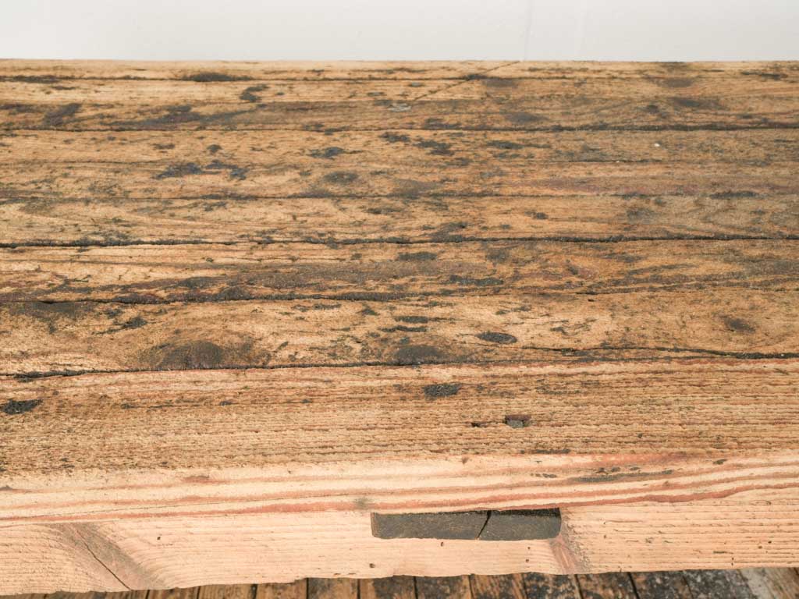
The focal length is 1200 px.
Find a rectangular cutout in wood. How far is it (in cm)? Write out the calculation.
Position in the image: (470, 526)
Edges: (371, 526), (559, 524)
Size in the image = √((559 − 371)² + (526 − 524)²) = 188 px
Actual size ≈ 15.0 cm
Depth = focal length × actual size ÷ size in the image = 1200 × 15.0 ÷ 188 = 95.7 cm
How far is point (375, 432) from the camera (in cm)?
90.8
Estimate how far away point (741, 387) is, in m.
0.940
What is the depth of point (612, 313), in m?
0.997
